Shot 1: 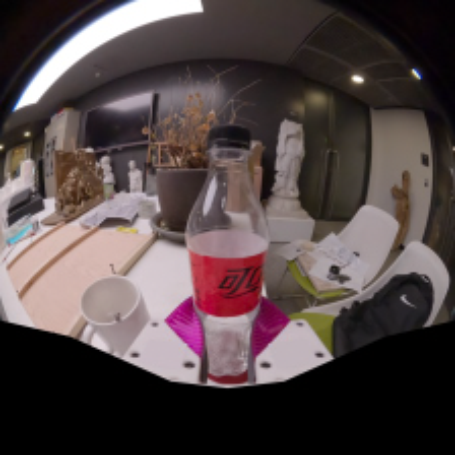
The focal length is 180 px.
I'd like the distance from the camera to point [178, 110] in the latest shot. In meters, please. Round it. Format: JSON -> {"estimate_m": 2.16}
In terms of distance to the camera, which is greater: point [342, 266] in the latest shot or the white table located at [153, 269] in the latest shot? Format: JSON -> {"estimate": "point [342, 266] in the latest shot"}
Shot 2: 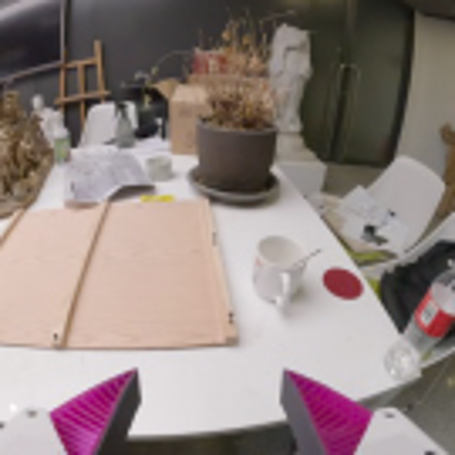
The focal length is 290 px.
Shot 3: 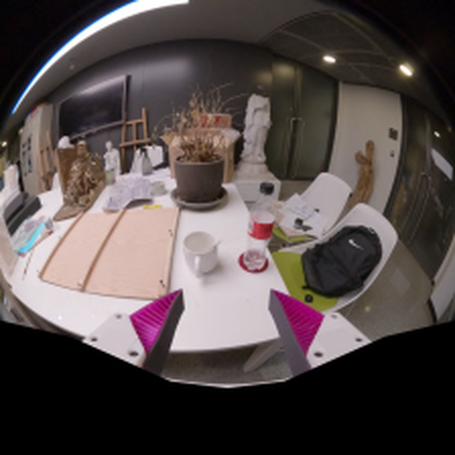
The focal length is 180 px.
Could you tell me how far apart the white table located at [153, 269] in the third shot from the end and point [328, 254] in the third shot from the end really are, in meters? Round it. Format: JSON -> {"estimate_m": 0.97}
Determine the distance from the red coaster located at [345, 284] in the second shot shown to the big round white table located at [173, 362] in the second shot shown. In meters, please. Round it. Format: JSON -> {"estimate_m": 0.37}
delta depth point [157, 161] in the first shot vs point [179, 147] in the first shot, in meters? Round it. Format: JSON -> {"estimate_m": 1.95}
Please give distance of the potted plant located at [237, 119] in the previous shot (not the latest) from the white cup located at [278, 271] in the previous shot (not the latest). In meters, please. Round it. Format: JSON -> {"estimate_m": 0.46}
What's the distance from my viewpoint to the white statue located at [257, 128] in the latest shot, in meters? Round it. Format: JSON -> {"estimate_m": 2.15}
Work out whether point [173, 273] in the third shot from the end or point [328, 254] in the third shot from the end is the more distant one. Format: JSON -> {"estimate": "point [328, 254] in the third shot from the end"}
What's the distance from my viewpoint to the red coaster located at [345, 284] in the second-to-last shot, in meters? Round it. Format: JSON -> {"estimate_m": 0.56}
